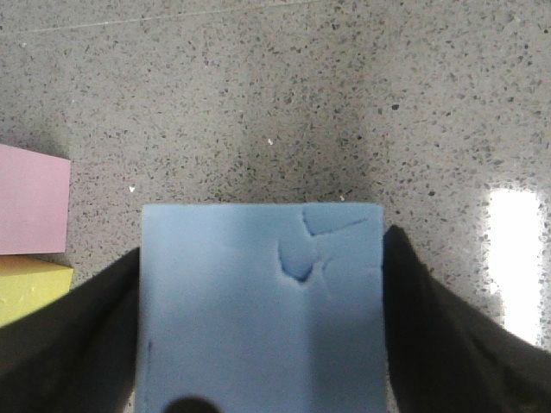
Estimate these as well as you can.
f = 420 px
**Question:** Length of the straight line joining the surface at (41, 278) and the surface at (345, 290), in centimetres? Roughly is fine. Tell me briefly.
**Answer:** Between the surface at (41, 278) and the surface at (345, 290), the distance is 21 cm.

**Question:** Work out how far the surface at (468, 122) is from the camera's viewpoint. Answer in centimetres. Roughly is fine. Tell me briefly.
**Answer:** The estimated depth of the surface at (468, 122) from the camera is 20 cm.

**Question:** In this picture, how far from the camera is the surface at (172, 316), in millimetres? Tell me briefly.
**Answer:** The surface at (172, 316) has a depth from the camera of 96 mm.

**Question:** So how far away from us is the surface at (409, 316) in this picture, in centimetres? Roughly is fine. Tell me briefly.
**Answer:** Relative to the camera, the surface at (409, 316) sits at a depth of 10 cm.

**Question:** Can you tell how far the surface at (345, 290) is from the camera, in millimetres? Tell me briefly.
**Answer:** The distance from the camera to the surface at (345, 290) is 96 mm.

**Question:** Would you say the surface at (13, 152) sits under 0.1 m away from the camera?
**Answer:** no

